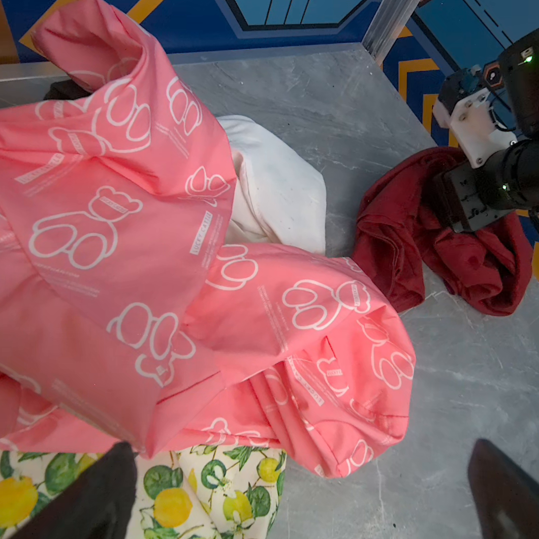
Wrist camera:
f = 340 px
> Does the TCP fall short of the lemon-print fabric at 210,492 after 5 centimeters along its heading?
Yes.
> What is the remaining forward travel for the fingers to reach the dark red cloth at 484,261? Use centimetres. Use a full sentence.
In the gripper's forward direction, the gap from the tips to the dark red cloth at 484,261 measures 30 centimeters.
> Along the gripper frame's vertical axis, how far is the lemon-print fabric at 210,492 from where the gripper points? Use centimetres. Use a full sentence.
In the tool frame, the lemon-print fabric at 210,492's up/down displacement from the approach line is 17 centimeters down.
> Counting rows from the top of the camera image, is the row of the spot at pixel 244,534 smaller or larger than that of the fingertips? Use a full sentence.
The row number is larger for the spot at pixel 244,534.
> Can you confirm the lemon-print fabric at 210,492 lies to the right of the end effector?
No.
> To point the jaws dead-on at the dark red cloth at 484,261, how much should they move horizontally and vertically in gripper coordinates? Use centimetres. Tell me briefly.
Go 22 centimeters to the right and 9 centimeters down.
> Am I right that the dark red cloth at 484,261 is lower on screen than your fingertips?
No.
